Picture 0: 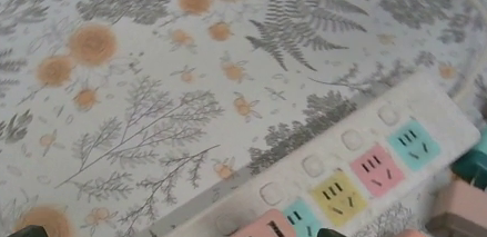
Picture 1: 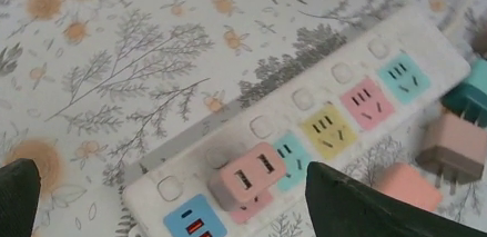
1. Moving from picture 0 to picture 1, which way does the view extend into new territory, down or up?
down
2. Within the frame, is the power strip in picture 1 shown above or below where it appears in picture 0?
above
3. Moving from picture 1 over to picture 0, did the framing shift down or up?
up
